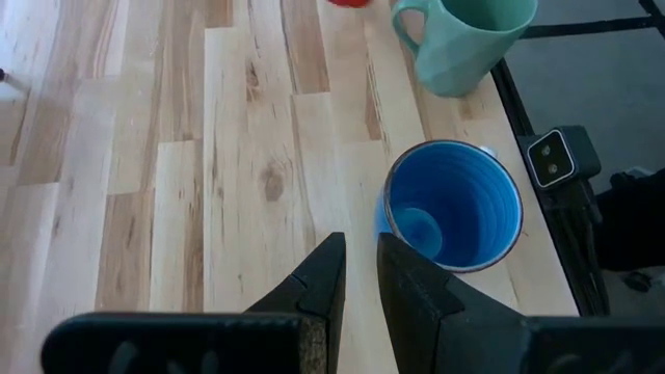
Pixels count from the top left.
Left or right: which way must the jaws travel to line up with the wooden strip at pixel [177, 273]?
Left
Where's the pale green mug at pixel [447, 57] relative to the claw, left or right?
Right
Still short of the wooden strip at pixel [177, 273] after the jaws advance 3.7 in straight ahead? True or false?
True
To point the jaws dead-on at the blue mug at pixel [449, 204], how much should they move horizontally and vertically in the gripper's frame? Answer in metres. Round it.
Right 0.08 m, down 0.05 m
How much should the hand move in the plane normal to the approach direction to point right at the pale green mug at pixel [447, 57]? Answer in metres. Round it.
Right 0.09 m, up 0.06 m
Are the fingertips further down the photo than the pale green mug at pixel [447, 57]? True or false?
True
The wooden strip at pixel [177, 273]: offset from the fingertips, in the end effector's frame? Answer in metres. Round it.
Left 0.14 m, down 0.11 m, forward 0.15 m
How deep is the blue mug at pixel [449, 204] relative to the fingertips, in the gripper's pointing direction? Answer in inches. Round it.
6 in
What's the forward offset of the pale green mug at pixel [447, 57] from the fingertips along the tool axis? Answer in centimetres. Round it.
24 cm
